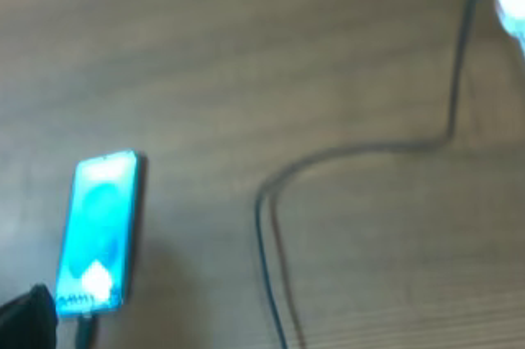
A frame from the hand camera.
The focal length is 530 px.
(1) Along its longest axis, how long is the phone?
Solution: Approx. 146 millimetres.
